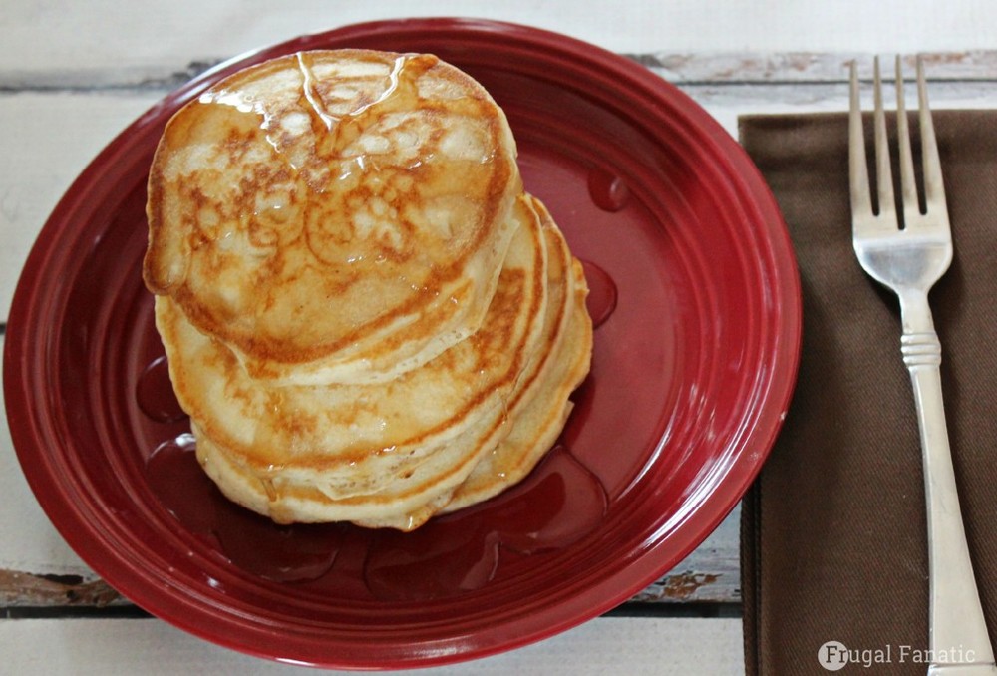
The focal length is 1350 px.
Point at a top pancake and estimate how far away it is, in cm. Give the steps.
Position in the image: (335, 211)
Edge pixels: (147, 256), (517, 172)
Size in pixels = √((517 - 147)² + (256 - 172)²) = 379 px
Real size ≈ 10.2 cm
Distance from the camera = focal length × real size / size in pixels = 1350 × 10.2 / 379 = 36.3 cm
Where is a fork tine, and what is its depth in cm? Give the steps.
Position in the image: (904, 152)
Edge pixels: (896, 58), (910, 223)
Size in pixels = √((910 - 896)² + (223 - 58)²) = 166 px
Real size ≈ 5.0 cm
Distance from the camera = focal length × real size / size in pixels = 1350 × 5.0 / 166 = 40.7 cm
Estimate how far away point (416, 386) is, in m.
0.369
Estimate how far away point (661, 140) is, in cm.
42.0
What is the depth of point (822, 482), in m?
0.376
